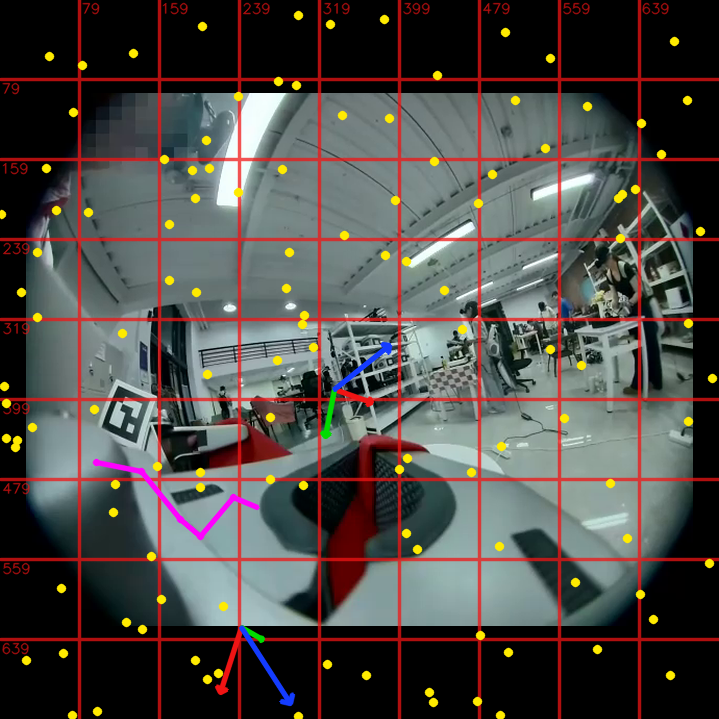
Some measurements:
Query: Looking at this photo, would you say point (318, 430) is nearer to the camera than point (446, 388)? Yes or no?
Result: no
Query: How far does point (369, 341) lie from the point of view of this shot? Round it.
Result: ~2.8m
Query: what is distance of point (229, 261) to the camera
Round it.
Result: ~1.5m
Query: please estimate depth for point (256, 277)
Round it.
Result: ~2.0m
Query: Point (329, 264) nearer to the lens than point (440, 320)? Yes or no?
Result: yes
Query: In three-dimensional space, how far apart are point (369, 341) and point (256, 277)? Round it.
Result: ~2.2m
